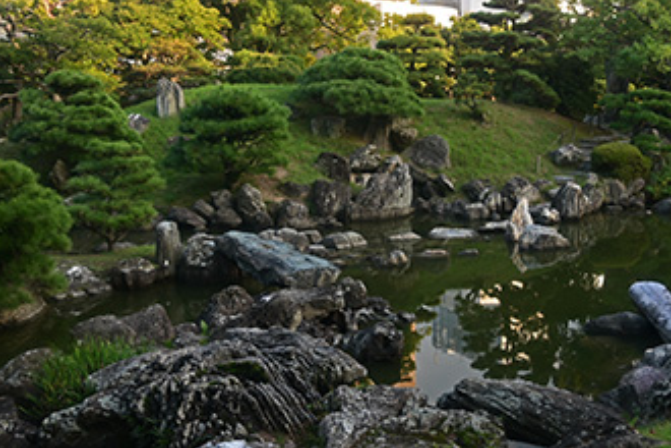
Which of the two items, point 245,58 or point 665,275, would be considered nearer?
point 665,275

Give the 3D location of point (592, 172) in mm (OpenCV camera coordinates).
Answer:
(8210, -1651, 20984)

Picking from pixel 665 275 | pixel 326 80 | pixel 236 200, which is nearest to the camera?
pixel 665 275

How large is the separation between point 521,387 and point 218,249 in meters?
7.99

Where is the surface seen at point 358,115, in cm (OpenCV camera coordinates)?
(77, -349, 2179)

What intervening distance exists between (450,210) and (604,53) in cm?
987

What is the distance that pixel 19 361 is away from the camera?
7.69 m

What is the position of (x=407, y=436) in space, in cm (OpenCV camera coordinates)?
(56, 162, 528)

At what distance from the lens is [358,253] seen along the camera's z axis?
14.2 meters

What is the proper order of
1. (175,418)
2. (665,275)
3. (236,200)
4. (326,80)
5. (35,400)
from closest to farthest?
(175,418)
(35,400)
(665,275)
(236,200)
(326,80)

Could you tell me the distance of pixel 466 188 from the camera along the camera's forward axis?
1992 cm

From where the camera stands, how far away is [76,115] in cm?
1440

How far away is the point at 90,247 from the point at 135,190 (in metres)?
1.47

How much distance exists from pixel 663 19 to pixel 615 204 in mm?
6630

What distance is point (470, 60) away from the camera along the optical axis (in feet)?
82.1

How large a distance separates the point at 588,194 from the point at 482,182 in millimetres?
3119

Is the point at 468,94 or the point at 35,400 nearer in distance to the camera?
the point at 35,400

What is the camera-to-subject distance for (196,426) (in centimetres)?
560

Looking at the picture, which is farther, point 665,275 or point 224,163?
point 224,163

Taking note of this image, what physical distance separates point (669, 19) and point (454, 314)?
15.9 m

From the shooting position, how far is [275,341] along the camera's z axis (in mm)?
7041

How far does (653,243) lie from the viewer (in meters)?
14.7

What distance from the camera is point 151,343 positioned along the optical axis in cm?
837
